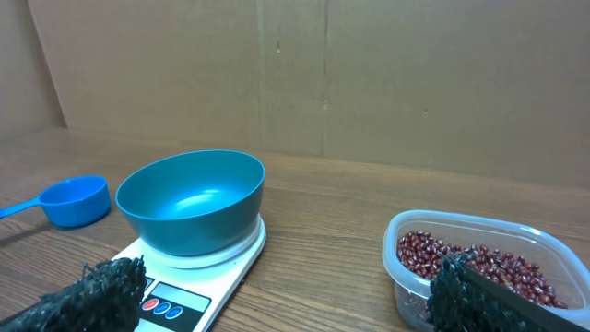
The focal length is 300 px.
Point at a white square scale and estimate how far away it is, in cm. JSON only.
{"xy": [191, 286], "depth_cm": 30.7}
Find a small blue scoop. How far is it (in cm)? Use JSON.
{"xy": [72, 212], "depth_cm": 42.4}
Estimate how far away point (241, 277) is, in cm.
32.6
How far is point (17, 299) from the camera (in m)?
0.33
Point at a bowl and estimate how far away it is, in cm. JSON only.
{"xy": [189, 198], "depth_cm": 42.0}
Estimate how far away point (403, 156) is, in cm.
60.1
